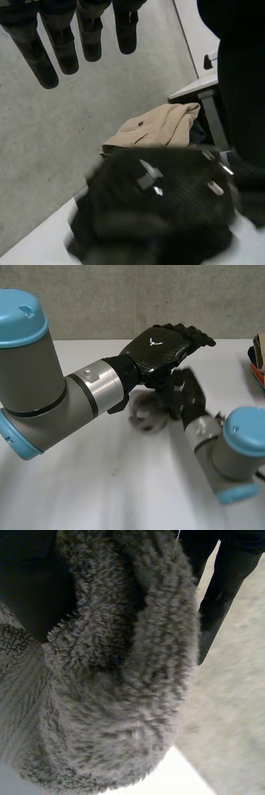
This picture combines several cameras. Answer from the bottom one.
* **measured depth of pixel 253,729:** 54.5 cm
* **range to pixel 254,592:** 58.1 cm
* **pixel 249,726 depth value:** 54.8 cm
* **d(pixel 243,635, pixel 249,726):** 23.1 cm
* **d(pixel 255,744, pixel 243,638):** 26.5 cm
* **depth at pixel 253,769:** 53.4 cm
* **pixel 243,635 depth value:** 57.8 cm
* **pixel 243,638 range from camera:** 57.7 cm
